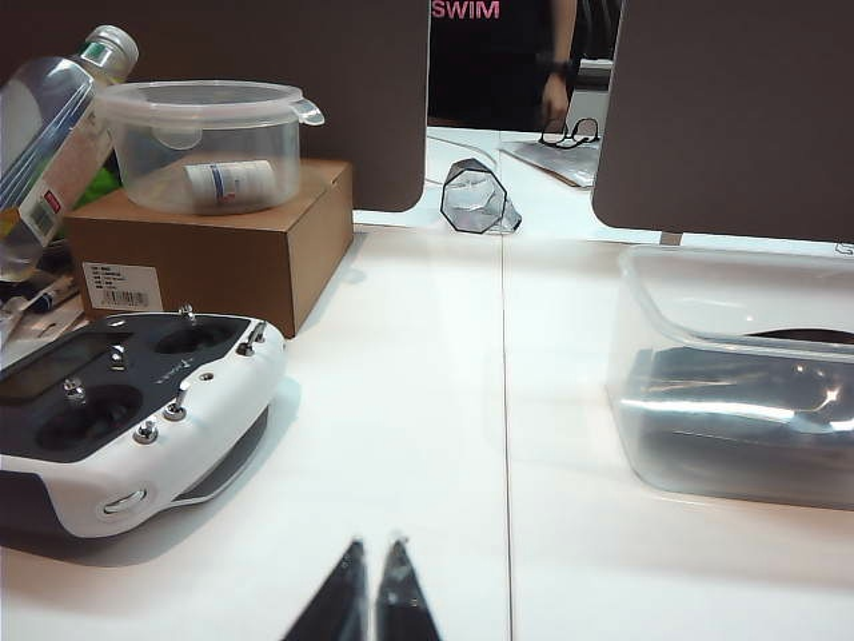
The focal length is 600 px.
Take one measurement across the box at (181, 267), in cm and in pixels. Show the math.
True size ≈ 25.6 cm
Edge pixels: (81, 283), (351, 240)
Size in the image = sqrt((351 - 81)^2 + (283 - 240)^2) = 273 px
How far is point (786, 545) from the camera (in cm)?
31.6
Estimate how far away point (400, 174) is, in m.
0.671
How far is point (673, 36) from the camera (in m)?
0.603
